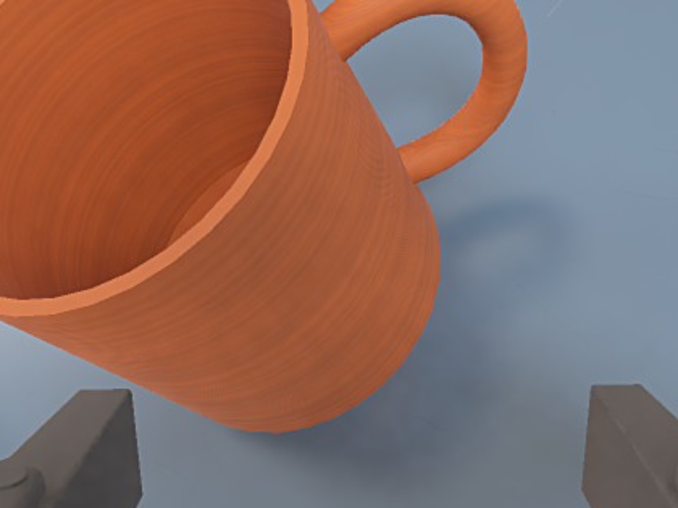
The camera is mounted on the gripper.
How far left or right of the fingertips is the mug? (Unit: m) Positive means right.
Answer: -0.054
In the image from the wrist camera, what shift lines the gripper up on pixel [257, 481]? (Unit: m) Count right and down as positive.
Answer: [-0.027, 0.046]
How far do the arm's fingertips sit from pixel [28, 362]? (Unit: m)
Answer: 0.159
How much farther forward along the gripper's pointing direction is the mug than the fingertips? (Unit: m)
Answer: 0.111
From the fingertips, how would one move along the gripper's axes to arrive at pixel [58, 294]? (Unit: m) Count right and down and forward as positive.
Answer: [-0.071, -0.004, 0.069]
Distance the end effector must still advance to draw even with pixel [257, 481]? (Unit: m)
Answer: 0.068
